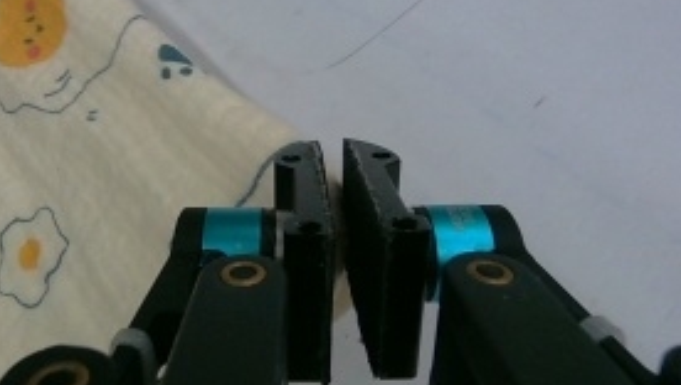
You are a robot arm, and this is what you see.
range to the cloth at (1,156): 0.177 m
nearer to lens (pixel (521,43) / pixel (139,267)): pixel (139,267)
distance to pixel (250,3) minus distance to pixel (122,40): 0.027 m
greater camera distance (pixel (452,141), pixel (351,198)): pixel (452,141)
